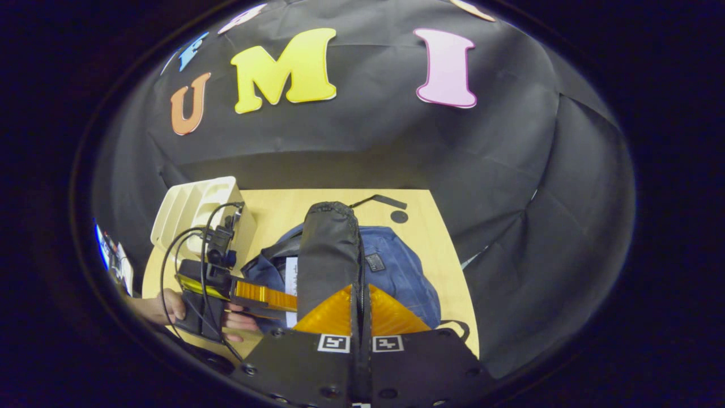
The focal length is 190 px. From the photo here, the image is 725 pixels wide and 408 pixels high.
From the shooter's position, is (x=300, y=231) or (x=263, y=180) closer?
(x=300, y=231)

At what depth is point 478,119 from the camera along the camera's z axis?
1.237ft

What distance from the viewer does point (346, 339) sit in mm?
70

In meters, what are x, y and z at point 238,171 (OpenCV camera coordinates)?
(-0.482, -0.224, 0.608)

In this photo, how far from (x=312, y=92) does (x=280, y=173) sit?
1.139 ft

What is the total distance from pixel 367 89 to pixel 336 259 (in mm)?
482

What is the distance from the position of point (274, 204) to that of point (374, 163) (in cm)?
39.4

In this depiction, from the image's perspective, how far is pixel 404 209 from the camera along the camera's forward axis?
60.6 centimetres

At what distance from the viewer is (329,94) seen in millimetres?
398

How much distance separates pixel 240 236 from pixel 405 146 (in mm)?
564

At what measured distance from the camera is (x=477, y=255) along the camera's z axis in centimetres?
78.8

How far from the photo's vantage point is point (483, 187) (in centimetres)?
54.3

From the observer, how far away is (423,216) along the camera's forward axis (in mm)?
581

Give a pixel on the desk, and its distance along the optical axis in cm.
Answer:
(431, 237), 51.3 cm

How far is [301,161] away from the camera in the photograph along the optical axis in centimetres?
57.3

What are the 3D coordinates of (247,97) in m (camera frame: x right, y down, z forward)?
(-0.361, -0.456, 0.390)

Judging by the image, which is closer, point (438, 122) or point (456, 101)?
point (456, 101)

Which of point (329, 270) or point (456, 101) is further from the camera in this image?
point (456, 101)
